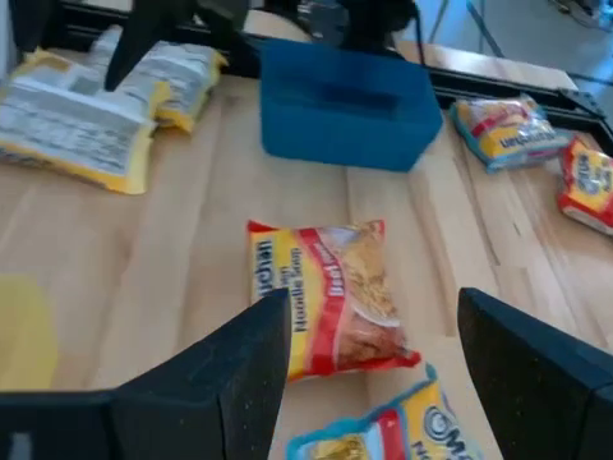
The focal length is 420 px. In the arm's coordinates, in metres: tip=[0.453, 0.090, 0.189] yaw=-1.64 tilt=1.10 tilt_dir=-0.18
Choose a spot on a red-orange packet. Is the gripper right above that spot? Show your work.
Red-orange packet: at (332, 300)
Going straight down, the gripper lands: below the image
Gap right in the image ≈ 0.014 m
Gap up in the image ≈ 0.095 m
Image right, in the arm's axes = (cos(yaw), sin(yaw)) = (cos(-1.64), sin(-1.64)) = (-0.069, -0.998)
Image up, in the arm's axes = (-sin(yaw), cos(yaw)) = (0.998, -0.069)
Move = gap right · image right + gap up · image up = 0.014 · (-0.069, -0.998) + 0.095 · (0.998, -0.069) = (0.094, -0.021) m
Goal = tip + move = (0.453, 0.090) + (0.094, -0.021) = (0.547, 0.069) m
Length of the move = √(0.094² + (-0.021)²) = 0.096 m
Lined up (within 0.02 m)? 0.096 ≥ 0.02, so no
